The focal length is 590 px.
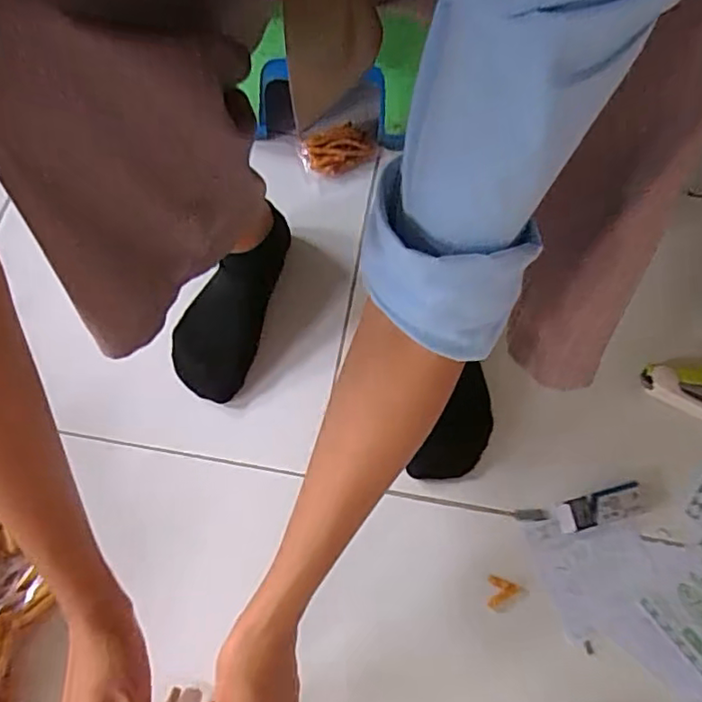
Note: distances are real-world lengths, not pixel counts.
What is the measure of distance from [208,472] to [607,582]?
0.369 meters

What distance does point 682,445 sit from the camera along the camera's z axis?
0.569 metres

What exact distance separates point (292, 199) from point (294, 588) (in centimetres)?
44.8

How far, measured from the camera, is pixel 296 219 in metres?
0.666

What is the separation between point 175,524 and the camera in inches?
20.37

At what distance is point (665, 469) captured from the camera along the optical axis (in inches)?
22.05

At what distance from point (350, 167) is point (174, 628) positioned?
497 millimetres

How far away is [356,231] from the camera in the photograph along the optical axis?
0.670 metres

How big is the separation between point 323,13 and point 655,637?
0.567 metres

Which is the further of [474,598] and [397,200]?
[474,598]

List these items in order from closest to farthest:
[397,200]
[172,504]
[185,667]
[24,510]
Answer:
[397,200] < [24,510] < [185,667] < [172,504]

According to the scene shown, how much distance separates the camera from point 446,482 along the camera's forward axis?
55.4 centimetres

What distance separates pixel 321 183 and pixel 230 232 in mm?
221

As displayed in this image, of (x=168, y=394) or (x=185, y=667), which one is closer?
(x=185, y=667)

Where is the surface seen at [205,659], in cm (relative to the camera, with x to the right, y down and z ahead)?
(-11.9, 25.2, 48.3)

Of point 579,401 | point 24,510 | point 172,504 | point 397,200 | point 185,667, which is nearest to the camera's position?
point 397,200

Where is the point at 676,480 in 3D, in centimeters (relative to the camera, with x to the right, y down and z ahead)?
(30.7, 12.2, 55.7)

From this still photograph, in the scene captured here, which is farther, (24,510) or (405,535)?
(405,535)

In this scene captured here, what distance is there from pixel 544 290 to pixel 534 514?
289 millimetres

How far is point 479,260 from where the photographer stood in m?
0.252

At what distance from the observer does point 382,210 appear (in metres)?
0.275

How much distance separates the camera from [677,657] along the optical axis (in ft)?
1.631

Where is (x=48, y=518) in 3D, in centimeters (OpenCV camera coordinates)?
(-17.6, 9.8, 34.3)
